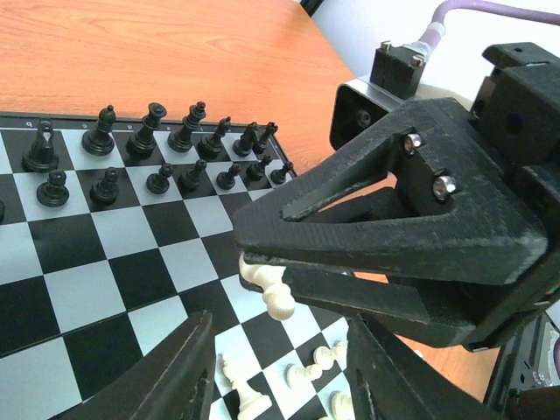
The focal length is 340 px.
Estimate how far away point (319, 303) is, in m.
0.116
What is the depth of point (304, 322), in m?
0.255
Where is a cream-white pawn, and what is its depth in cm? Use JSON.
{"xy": [254, 402], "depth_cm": 18.2}
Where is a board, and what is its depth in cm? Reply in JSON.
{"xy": [100, 280], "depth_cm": 18.6}
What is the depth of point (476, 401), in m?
0.054
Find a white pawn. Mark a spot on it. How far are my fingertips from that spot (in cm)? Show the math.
Where the fingertips would meet: at (282, 336), depth ≈ 9.5 cm
White pawn: at (298, 375), depth ≈ 21.7 cm
Forward = object depth − fingertip depth = 21.7 − 9.5 = 12.2 cm
Right of the fingertips ≈ 1.2 cm
Down from the fingertips ≈ 7.0 cm
Total distance = √(forward² + right² + down²) = √(12.2² + 1.2² + 7.0²) = 14.1 cm
